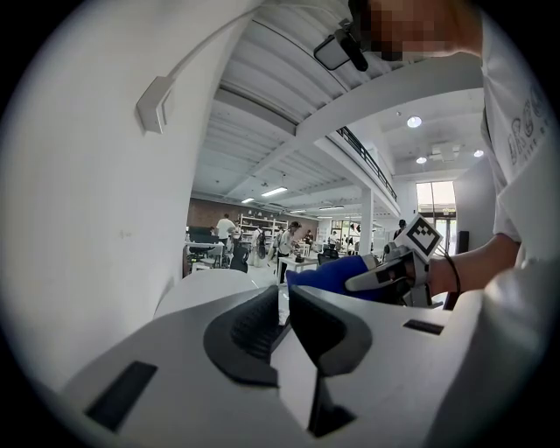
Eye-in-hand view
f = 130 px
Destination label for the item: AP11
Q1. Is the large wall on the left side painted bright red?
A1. No, it's white.

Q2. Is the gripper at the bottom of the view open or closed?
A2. Slightly open

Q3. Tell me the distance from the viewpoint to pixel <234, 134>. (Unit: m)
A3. 1.87

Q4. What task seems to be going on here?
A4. Someone seems to be handling a blue item at a white table using a hand-worn device.

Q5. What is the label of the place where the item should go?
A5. The item should go to the place labelled AP11.

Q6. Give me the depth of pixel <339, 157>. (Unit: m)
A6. 1.99

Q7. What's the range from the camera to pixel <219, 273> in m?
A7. 0.87

